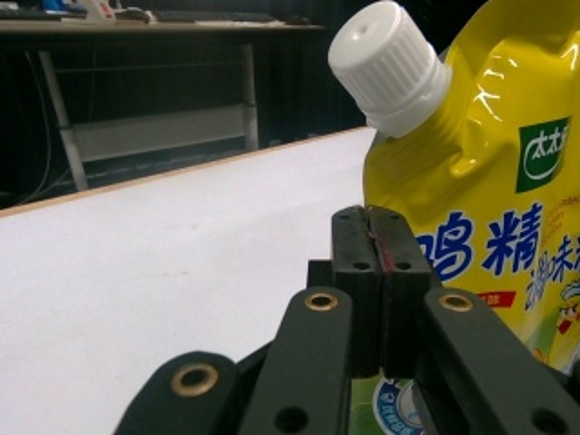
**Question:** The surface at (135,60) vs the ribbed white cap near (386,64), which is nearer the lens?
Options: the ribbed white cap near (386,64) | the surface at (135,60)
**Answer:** the ribbed white cap near (386,64)

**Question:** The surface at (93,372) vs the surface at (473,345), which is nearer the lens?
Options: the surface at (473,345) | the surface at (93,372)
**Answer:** the surface at (473,345)

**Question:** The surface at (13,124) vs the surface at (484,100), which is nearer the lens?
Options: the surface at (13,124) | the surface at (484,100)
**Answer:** the surface at (484,100)

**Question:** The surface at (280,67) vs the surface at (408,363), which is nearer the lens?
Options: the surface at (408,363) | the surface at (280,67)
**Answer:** the surface at (408,363)

